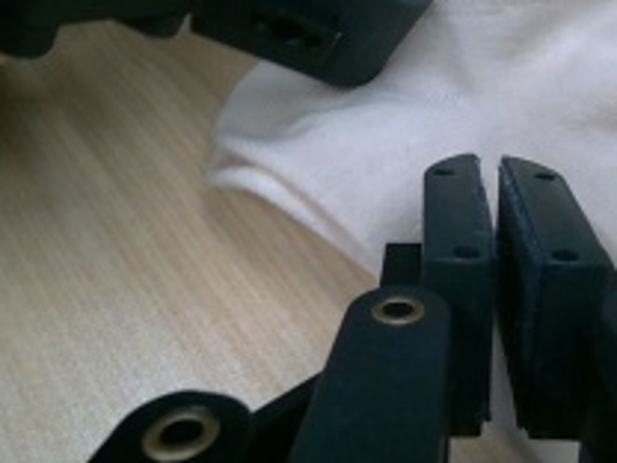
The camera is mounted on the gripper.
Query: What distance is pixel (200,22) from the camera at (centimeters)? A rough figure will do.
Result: Somewhere near 11 cm.
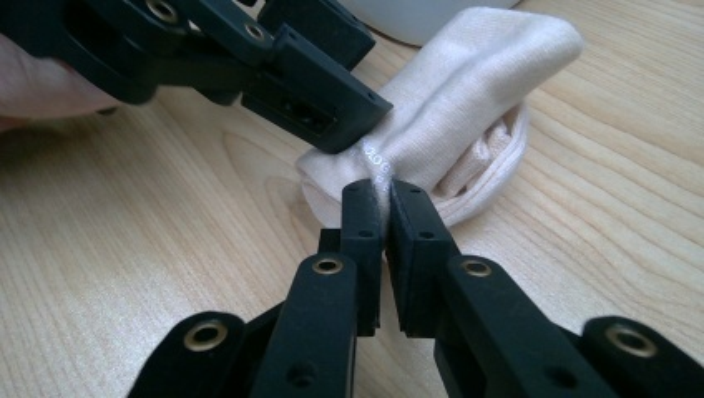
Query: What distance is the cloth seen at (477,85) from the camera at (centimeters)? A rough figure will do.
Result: Somewhere near 9 cm.
